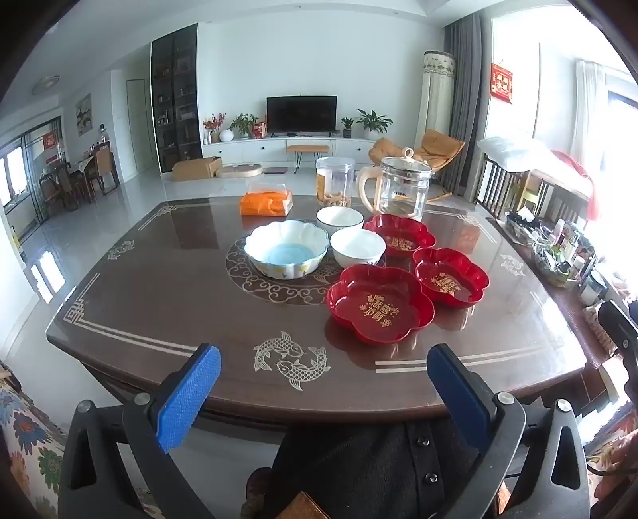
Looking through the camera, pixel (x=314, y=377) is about 320 mm away.
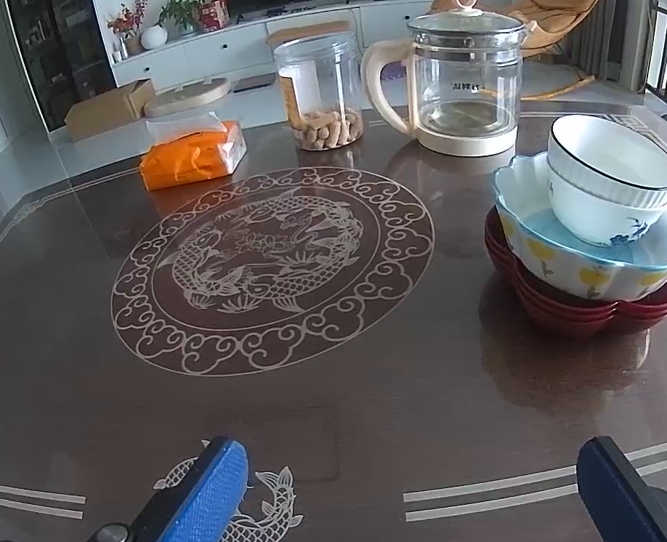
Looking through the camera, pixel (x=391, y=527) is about 238 mm away.
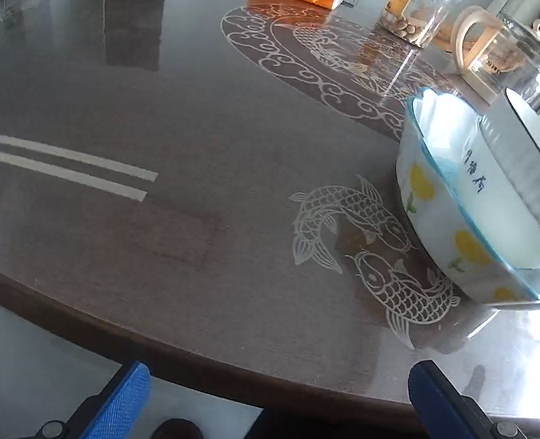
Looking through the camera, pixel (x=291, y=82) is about 231 mm away.
